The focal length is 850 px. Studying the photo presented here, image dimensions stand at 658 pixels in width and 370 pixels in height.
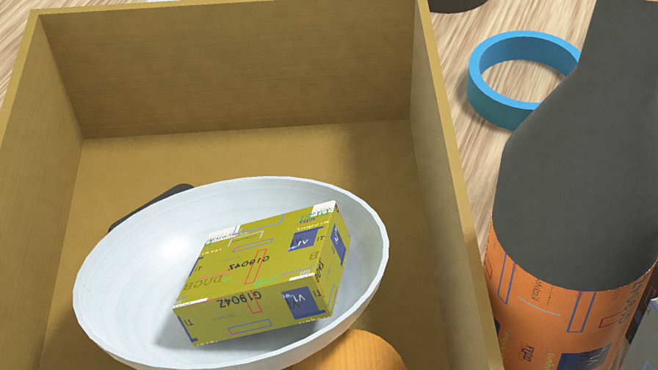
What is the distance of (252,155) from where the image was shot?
2.047 feet

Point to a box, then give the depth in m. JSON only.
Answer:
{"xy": [265, 275], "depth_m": 0.446}

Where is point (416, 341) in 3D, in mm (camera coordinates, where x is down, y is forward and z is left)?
(96, 516, -53)

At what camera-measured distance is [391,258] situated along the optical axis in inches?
21.96

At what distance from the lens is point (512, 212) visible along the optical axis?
14.02 inches

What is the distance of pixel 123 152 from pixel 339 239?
226 mm

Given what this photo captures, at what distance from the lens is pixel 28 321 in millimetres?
500

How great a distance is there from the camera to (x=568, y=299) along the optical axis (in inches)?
14.47

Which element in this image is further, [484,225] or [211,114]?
[211,114]

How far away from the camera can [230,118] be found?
0.633 m

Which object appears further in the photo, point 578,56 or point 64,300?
point 578,56

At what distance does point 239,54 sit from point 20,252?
19.9 centimetres

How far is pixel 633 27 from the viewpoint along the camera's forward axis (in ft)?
0.936

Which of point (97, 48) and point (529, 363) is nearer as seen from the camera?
point (529, 363)

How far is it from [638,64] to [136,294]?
0.320 meters

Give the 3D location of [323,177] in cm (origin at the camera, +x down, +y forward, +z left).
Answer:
(-0.6, 60.7, 0.4)

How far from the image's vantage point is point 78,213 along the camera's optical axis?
59.3 cm

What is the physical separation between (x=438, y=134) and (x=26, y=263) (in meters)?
0.255
